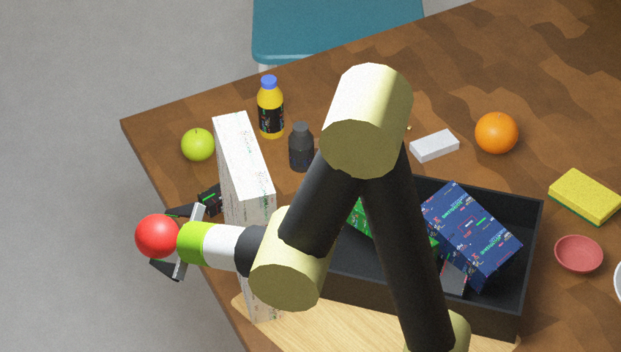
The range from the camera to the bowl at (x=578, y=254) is 1.7 metres.
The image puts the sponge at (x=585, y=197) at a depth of 1.8 metres.
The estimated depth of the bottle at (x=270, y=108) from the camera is 1.9 metres.
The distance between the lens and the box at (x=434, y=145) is 1.9 metres.
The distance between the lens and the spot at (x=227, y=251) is 1.3 metres.
